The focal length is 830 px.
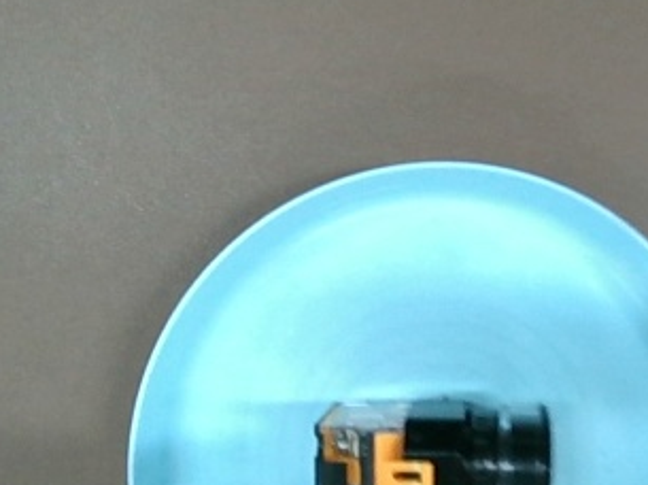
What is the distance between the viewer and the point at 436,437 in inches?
8.84

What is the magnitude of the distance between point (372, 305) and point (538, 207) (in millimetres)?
59

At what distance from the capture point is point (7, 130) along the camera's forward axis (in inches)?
10.56

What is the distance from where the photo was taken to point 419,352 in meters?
0.256

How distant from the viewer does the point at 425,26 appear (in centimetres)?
26.4

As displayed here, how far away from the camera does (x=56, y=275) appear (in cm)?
26.8

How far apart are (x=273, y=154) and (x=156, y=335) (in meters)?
0.067

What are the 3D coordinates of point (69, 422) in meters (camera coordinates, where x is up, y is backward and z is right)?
(-0.056, -0.268, -0.078)

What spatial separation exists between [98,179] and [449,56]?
114 millimetres

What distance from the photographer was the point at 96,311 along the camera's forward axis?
0.877 feet

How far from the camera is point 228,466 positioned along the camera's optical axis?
25.7 cm

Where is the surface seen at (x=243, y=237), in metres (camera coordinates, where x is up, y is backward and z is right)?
(0.001, -0.246, -0.022)

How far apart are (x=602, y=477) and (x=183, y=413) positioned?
0.134 meters

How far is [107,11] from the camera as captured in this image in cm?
26.7

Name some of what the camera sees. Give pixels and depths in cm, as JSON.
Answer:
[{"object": "light blue plate", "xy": [205, 420], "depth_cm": 25.6}, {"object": "orange switch", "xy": [432, 464], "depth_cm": 22.1}]
